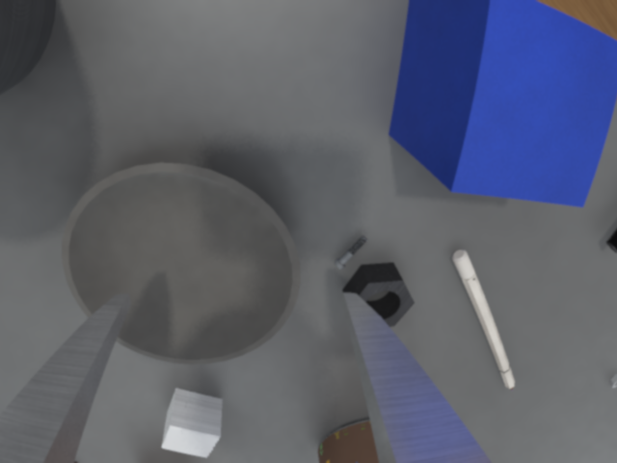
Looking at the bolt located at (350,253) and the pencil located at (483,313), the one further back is the pencil.
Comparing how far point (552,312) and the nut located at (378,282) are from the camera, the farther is point (552,312).
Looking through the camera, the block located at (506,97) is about 81 millimeters away.
